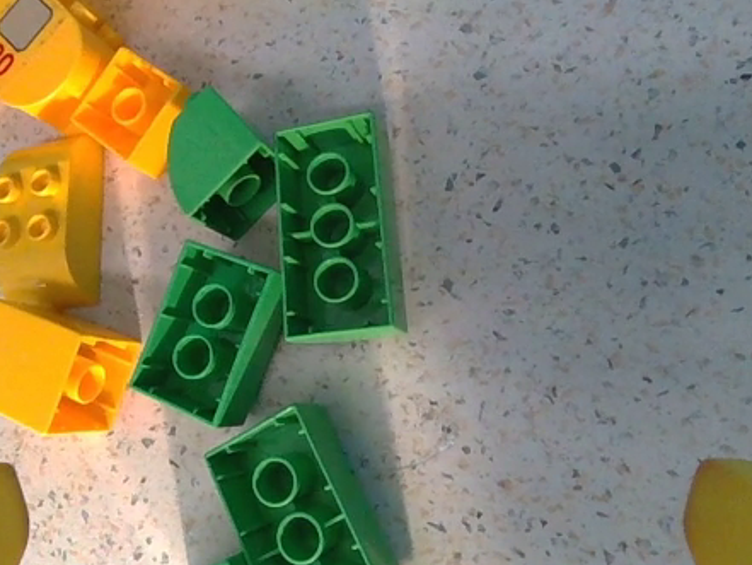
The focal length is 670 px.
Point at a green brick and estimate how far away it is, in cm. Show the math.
Position in the image: (338, 250)
Edges: (281, 232), (393, 224)
Apparent size = √((393 − 281)² + (232 − 224)²) = 112 px
Actual size ≈ 3.3 cm
Depth = focal length × actual size ÷ apparent size = 670 × 3.3 ÷ 112 = 19.7 cm
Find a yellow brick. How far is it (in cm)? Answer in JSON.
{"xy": [46, 190], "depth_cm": 22.5}
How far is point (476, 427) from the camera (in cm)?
18.9
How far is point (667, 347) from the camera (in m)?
0.179
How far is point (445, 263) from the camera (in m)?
0.202
